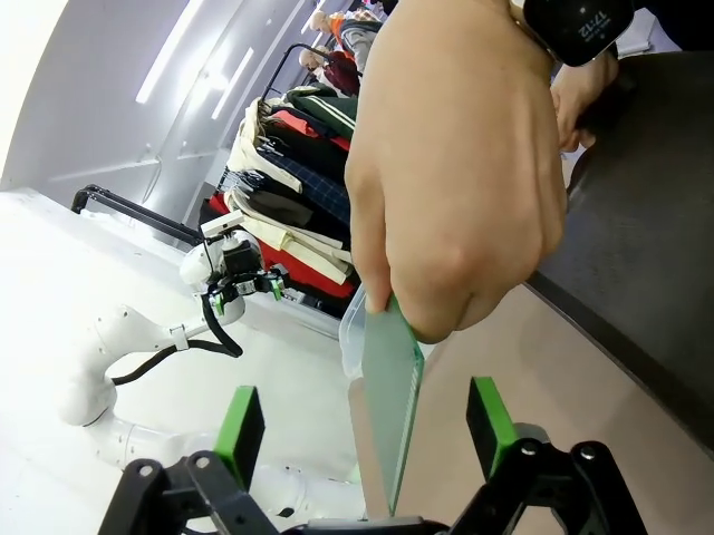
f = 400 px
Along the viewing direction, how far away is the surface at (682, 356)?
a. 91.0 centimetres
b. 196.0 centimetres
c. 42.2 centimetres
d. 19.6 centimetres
d
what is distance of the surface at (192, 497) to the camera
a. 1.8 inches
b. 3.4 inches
b
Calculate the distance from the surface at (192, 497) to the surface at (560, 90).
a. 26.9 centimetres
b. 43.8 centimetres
b
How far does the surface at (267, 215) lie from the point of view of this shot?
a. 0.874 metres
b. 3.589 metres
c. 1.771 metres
c
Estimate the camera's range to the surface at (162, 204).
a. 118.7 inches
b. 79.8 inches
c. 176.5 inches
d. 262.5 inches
c
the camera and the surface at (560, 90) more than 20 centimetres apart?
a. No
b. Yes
b
